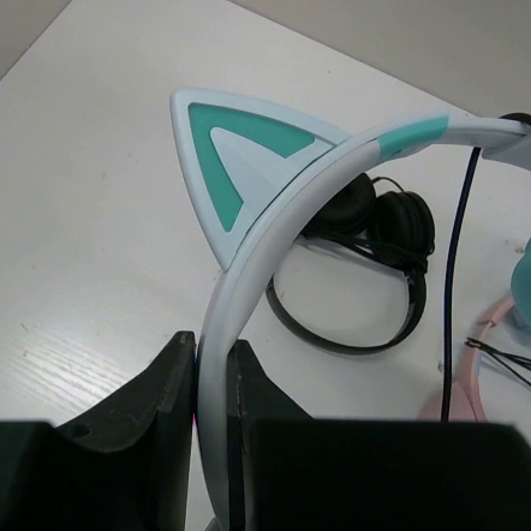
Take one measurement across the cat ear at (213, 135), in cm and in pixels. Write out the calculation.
Physical span ~ 3.9 cm
Opposite edges: (172, 97), (277, 194)
Span in the image = sqrt((277 - 172)**2 + (194 - 97)**2) = 143 px
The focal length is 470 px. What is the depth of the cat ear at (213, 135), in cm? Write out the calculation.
Depth = focal length * physical span / span in the image = 470 * 3.9 / 143 = 12.8 cm
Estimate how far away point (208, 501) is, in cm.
38.5
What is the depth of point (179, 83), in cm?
51.8
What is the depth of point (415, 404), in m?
0.43
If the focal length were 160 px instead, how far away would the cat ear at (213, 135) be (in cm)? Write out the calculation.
Depth = focal length * physical span / span in the image = 160 * 3.9 / 143 = 4.4 cm
